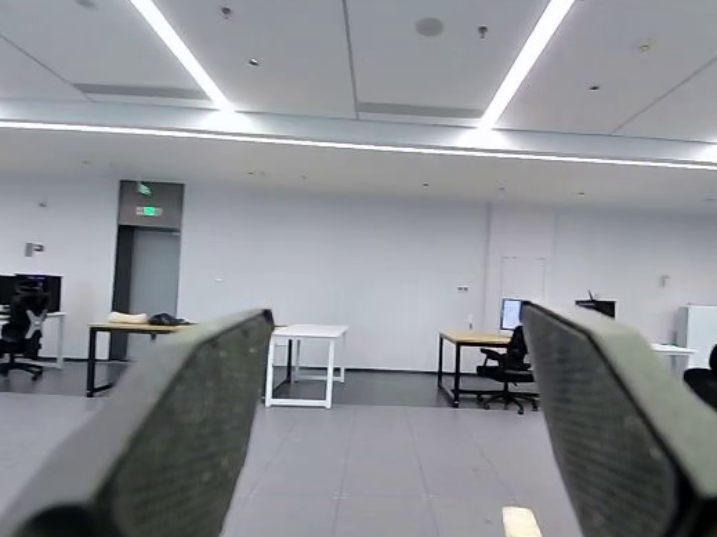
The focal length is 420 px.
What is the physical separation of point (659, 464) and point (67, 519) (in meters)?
0.07

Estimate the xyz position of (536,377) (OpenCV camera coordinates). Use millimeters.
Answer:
(38, 23, 86)

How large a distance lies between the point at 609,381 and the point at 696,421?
1.2cm

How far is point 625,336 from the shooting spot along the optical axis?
2.66 inches

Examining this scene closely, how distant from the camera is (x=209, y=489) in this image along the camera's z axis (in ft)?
0.23

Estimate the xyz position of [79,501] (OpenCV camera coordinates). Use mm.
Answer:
(-33, 27, 48)

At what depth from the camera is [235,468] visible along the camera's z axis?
78mm

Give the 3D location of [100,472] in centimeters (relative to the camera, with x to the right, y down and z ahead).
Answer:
(-3.2, 2.5, 5.1)

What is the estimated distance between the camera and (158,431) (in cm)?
6.0

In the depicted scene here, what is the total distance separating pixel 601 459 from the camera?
6.5 centimetres

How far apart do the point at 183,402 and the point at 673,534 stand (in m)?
0.07

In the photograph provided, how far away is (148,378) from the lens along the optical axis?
0.06m

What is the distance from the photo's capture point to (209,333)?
0.244ft

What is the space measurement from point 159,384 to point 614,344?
72 millimetres

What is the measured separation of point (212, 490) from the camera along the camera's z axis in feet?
0.23

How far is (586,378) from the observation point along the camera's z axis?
0.226ft
